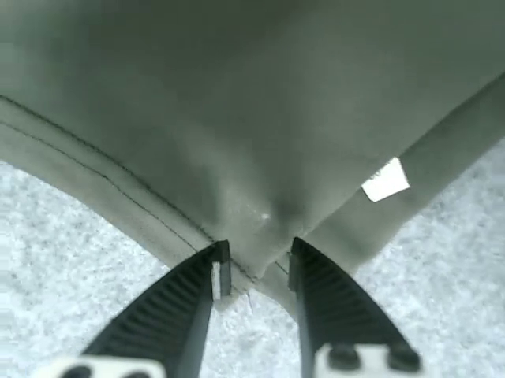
How far from the camera would you say the olive shirt is (centimeters)? A rough figure will do.
Answer: approximately 13 centimetres
Estimate the distance that separates the small white label at x=385, y=179 and the olive shirt at x=237, y=118. Use centimeters. A rough figure will do.
Answer: approximately 6 centimetres
Estimate the distance from the camera to the small white label. Use centimeters. A rough figure will do.
Answer: approximately 13 centimetres
